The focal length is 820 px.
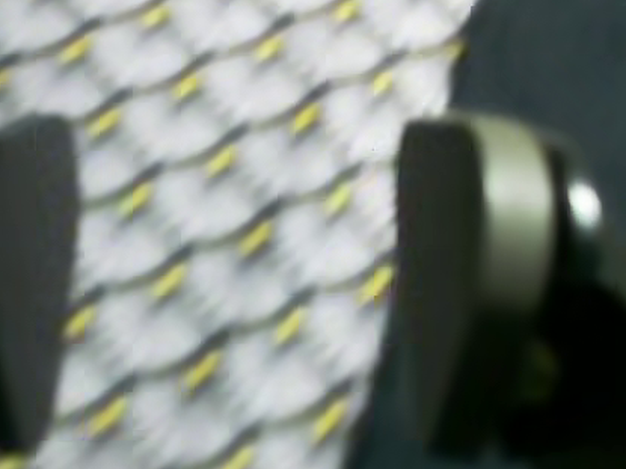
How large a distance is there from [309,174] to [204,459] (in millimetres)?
89

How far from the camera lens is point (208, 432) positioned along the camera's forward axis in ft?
0.745

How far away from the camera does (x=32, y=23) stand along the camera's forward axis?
0.261 m

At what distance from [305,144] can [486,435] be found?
6.54 inches

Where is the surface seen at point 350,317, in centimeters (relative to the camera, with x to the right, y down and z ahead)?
(1.0, 2.4, 23.9)

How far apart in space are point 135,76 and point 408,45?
0.088 m

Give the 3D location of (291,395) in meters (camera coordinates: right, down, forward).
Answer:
(-0.007, 0.045, 0.232)

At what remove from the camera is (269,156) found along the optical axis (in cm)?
25.2

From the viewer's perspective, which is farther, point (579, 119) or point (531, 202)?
point (579, 119)

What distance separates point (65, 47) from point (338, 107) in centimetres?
9.1

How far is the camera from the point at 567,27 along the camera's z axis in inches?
10.56

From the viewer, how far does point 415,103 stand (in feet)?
0.849

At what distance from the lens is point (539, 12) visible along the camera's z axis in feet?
0.884

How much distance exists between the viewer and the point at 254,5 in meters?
0.266

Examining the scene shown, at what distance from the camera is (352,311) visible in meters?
0.239

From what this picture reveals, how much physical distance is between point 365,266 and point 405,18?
3.31 inches

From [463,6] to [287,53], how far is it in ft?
0.196

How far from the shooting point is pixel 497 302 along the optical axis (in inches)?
3.42

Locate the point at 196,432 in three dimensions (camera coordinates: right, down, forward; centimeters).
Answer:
(-3.3, 5.5, 22.7)
